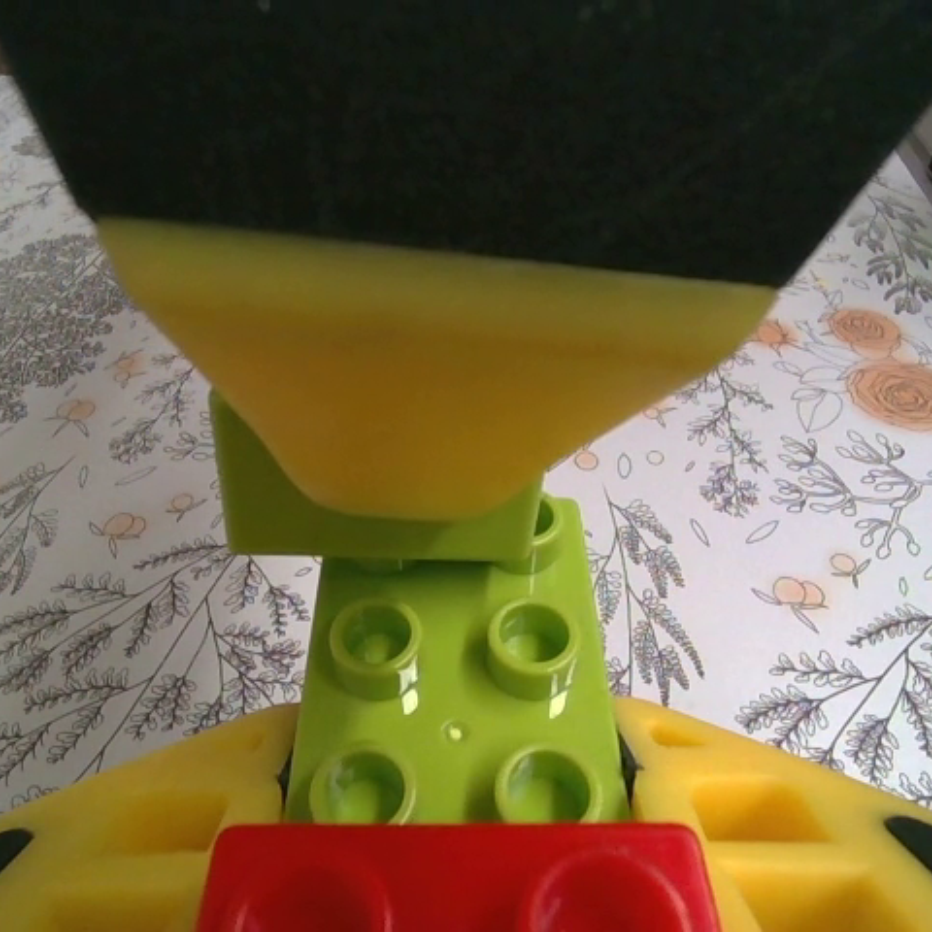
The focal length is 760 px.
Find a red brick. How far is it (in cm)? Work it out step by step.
Location: (453, 880)
Edges: (208, 877), (707, 877)
Apparent size = 707 - 208 = 499 px
Actual size ≈ 3.4 cm
Distance from the camera = focal length × actual size / apparent size = 760 × 3.4 / 499 = 5.2 cm
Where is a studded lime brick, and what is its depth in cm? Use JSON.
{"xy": [461, 699], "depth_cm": 7.6}
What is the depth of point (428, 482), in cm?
6.2
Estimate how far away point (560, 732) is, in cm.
7.3
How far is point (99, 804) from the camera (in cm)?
6.7
